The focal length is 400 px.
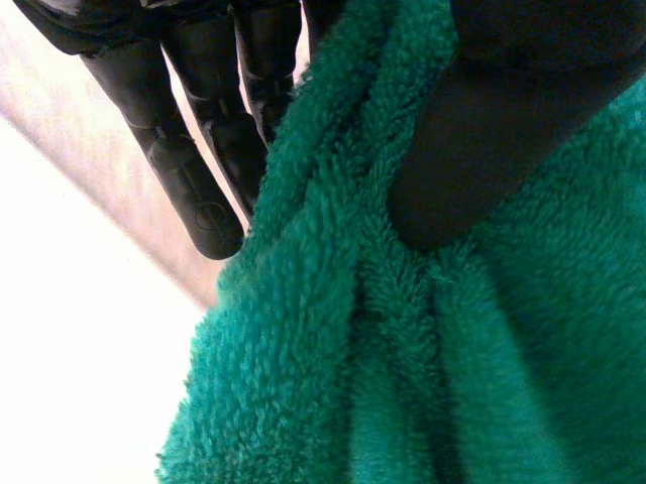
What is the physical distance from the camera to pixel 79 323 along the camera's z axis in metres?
0.560

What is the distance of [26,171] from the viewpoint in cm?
57.5

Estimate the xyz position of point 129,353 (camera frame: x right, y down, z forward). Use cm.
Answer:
(-27.6, 15.4, 55.9)

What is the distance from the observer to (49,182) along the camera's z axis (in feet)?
1.899

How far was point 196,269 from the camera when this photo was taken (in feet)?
1.909

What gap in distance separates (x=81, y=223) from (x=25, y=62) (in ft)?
0.765

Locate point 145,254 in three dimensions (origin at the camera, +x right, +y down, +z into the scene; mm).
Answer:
(-256, 13, 567)

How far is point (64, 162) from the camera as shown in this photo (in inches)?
23.22

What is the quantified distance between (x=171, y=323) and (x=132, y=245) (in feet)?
0.410

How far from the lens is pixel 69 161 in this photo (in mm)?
586

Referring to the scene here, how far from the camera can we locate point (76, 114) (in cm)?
56.2

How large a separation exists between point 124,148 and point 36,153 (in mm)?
147

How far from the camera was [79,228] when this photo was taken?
575mm

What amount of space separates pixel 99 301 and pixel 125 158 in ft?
0.686

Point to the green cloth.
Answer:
[404,354]
